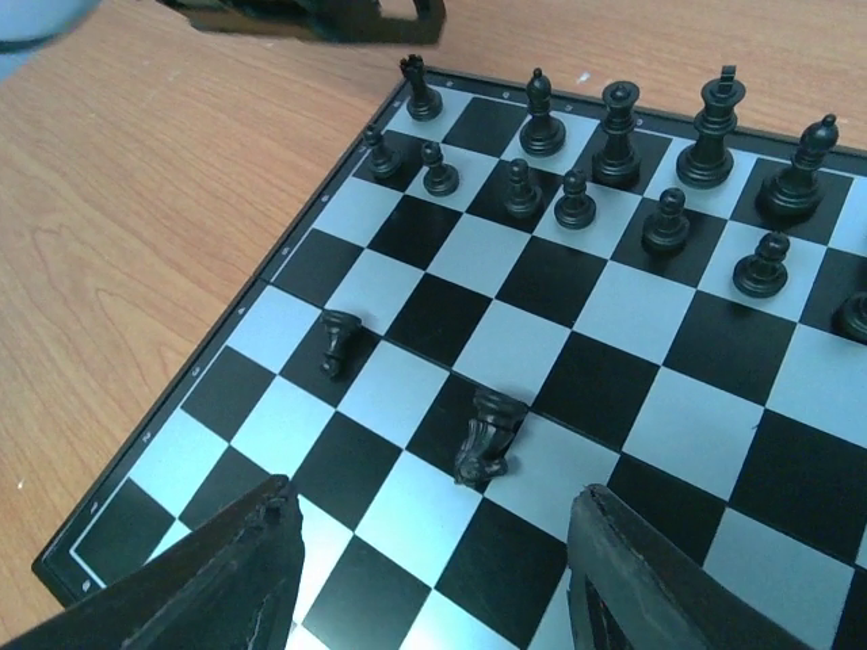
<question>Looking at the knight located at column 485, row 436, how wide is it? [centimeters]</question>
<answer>The breadth of the knight located at column 485, row 436 is about 1.4cm.</answer>
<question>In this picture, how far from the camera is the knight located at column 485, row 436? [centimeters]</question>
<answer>From the look of it, the knight located at column 485, row 436 is 16.8cm from the camera.</answer>
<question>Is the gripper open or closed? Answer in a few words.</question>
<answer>It is open</answer>
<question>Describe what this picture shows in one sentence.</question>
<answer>A gripper is above a black-and-white chessboard on a wooden surface, with black chess pieces standing near the far edge and two black pieces lying on their sides.</answer>
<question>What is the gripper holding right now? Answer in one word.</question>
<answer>Nothing</answer>
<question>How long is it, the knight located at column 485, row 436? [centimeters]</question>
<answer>The maximum extent of the knight located at column 485, row 436 is roughly 3.1cm.</answer>
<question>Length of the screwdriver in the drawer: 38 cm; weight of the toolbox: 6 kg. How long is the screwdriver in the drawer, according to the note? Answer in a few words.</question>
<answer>38 cm</answer>
